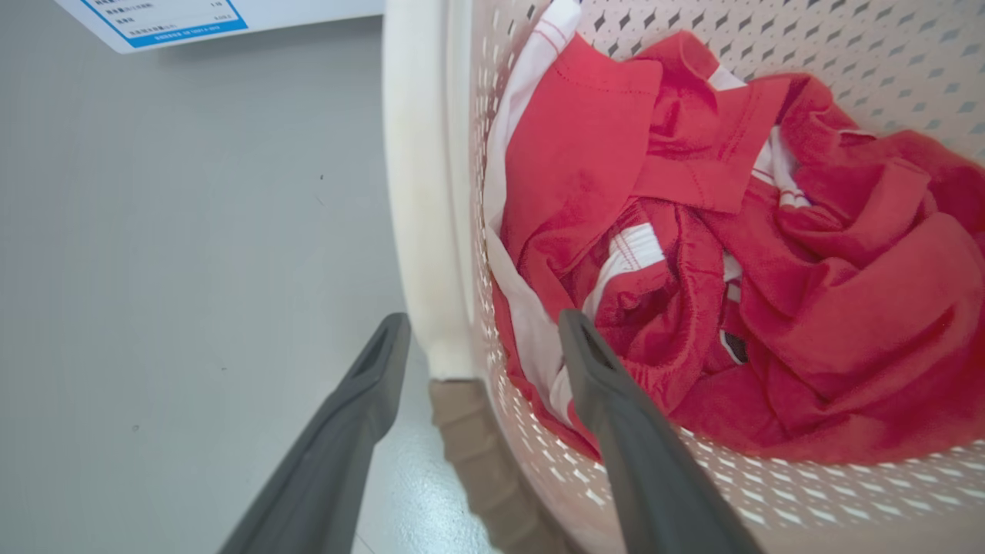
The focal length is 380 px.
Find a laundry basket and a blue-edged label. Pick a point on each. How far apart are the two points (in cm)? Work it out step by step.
Laundry basket: at (894, 52), depth ≈ 16.9 cm
Blue-edged label: at (151, 21), depth ≈ 18.3 cm
Difference across the image ≈ 37.9 cm
Depth difference = 18.3 − 16.9 = 1.4 cm
Total distance = √(difference across the image² + depth difference²) = √(37.9² + 1.4²) = 37.9 cm
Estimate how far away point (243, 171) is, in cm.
19.9
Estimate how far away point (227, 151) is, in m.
0.199
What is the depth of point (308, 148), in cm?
20.5
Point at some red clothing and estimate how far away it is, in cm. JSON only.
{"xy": [856, 389], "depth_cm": 15.0}
